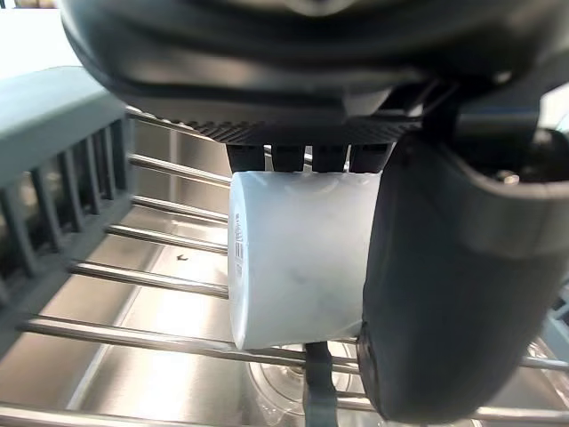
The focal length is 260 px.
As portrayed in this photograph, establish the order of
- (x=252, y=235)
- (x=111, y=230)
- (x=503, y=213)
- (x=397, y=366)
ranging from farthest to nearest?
(x=111, y=230) > (x=252, y=235) > (x=397, y=366) > (x=503, y=213)

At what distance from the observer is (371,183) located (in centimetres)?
9.7

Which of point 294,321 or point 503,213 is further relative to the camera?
point 294,321

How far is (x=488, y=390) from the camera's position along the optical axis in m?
0.06

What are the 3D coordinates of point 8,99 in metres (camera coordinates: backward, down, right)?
(-0.106, -0.052, -0.121)

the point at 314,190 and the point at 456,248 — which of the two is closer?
the point at 456,248

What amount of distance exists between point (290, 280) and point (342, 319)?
0.080 feet

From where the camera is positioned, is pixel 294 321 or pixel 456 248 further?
pixel 294 321

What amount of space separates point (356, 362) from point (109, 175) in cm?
17.4

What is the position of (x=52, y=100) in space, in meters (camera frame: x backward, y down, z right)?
(-0.114, -0.054, -0.108)

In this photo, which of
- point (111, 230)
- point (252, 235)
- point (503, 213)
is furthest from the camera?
point (111, 230)

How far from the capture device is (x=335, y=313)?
90 millimetres

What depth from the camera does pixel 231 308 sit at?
11.2 cm

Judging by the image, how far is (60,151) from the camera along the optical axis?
4.68 inches

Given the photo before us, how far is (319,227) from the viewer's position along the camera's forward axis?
0.09 metres

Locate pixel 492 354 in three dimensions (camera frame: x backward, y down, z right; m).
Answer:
(-0.054, 0.027, 0.040)

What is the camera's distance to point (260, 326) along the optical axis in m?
0.09

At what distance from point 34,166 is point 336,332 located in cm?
13.5

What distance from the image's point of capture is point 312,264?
0.09 meters

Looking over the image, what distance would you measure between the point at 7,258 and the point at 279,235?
0.12 metres

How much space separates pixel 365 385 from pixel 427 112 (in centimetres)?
7.3

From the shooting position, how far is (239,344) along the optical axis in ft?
0.32

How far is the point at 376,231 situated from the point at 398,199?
11mm
